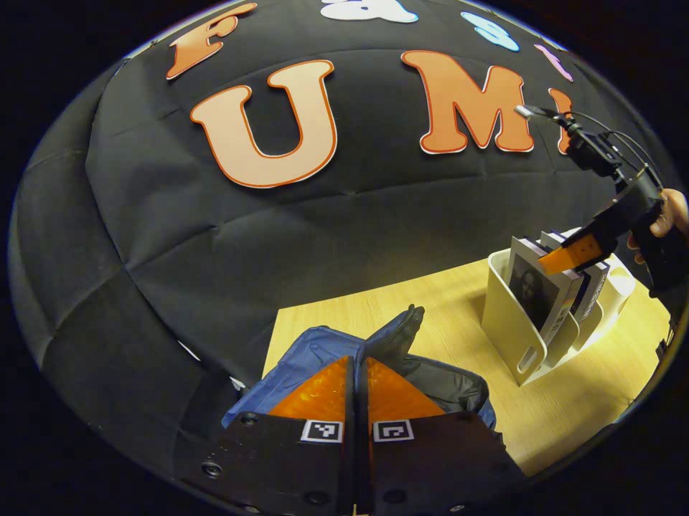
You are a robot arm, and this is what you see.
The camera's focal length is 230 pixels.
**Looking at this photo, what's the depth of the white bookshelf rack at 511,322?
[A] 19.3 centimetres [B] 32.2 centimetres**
[B] 32.2 centimetres

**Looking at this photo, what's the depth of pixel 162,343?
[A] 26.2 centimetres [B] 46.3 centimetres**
[B] 46.3 centimetres

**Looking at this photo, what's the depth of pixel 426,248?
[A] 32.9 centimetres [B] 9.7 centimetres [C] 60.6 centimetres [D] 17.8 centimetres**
[C] 60.6 centimetres

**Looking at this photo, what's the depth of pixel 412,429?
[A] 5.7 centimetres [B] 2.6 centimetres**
[A] 5.7 centimetres

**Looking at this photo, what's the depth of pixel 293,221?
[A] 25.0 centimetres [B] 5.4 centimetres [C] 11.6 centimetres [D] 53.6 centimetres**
[D] 53.6 centimetres

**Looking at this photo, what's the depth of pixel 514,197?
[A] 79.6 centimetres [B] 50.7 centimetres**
[B] 50.7 centimetres

